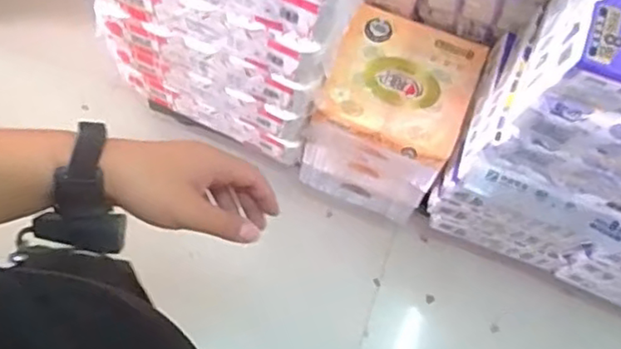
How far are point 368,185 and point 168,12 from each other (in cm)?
52.6

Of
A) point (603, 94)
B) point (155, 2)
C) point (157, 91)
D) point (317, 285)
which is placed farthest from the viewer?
point (317, 285)

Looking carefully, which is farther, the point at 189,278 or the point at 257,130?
the point at 189,278

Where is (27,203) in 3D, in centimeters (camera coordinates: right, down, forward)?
(-21.4, 2.2, 45.6)

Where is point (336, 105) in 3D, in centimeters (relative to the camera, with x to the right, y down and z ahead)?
(4.5, -12.8, 118.5)

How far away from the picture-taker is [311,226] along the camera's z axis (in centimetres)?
148.7

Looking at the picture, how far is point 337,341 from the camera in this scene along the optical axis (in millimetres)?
1456

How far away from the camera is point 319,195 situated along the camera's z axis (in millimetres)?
1474

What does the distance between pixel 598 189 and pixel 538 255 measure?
1.124ft

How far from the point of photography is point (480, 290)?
151.0 centimetres

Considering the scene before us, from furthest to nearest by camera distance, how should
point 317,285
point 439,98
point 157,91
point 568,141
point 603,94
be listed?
1. point 317,285
2. point 157,91
3. point 439,98
4. point 568,141
5. point 603,94

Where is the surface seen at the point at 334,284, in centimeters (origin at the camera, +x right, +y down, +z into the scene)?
(5.2, 25.2, 147.0)

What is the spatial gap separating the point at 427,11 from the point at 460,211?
0.38 meters

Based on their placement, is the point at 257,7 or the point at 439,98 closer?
the point at 257,7

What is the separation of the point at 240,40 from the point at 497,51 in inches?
18.66

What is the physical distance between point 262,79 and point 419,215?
1.716 ft

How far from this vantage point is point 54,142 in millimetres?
443

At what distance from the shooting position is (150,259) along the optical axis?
4.907ft

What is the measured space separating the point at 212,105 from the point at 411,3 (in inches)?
16.93

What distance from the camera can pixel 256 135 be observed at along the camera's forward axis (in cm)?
131.2

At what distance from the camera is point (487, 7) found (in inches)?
45.55

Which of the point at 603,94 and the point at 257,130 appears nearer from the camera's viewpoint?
the point at 603,94

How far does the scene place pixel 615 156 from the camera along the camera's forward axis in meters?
0.92
